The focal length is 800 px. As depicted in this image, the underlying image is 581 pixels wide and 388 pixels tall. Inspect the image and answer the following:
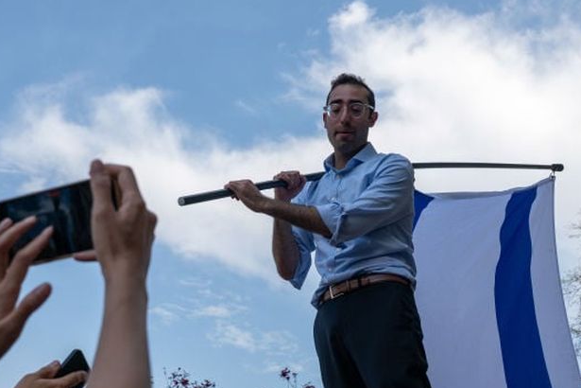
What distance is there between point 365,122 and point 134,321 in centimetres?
322

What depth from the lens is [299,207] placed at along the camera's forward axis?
358 centimetres

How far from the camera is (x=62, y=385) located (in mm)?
1704

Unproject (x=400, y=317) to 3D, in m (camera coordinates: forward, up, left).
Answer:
(3.48, -0.54, -0.48)

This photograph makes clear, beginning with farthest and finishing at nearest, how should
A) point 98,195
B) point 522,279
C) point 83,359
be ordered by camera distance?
point 522,279
point 83,359
point 98,195

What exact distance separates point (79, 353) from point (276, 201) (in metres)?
1.74

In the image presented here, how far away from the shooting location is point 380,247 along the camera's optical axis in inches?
146

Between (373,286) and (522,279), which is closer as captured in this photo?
(373,286)

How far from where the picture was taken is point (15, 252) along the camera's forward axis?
1358 millimetres

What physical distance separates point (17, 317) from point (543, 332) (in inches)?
146

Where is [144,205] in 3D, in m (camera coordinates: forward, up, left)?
(1.19, -0.02, 0.22)

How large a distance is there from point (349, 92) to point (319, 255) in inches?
34.3

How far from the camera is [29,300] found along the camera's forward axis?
4.16 feet

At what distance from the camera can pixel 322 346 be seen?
12.3 feet

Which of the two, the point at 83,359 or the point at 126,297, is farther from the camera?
the point at 83,359

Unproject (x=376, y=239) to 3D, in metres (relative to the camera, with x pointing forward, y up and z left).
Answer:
(3.73, -0.22, -0.40)

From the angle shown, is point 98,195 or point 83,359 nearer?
point 98,195

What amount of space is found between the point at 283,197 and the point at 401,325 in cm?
91

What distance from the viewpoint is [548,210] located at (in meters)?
5.03

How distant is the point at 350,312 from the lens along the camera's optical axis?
3606 millimetres

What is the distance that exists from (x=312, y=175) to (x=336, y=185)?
53 centimetres

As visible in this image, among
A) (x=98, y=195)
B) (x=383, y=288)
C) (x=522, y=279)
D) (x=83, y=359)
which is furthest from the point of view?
(x=522, y=279)

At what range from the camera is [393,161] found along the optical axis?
388 cm
